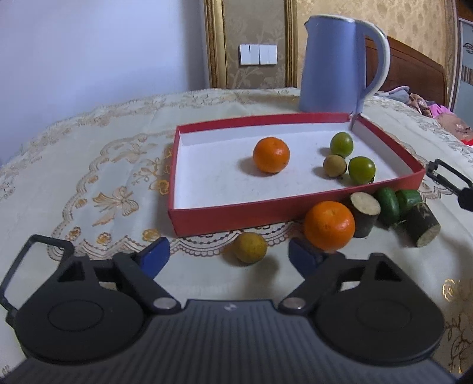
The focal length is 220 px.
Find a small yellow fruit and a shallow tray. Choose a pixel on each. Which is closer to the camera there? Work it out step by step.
Small yellow fruit: at (250, 246), depth ≈ 16.3 cm
Shallow tray: at (225, 220), depth ≈ 18.7 cm
Compare the depths: 16.3 < 18.7
Closer: small yellow fruit
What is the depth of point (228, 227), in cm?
19.3
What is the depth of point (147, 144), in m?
0.354
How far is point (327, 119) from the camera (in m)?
0.351
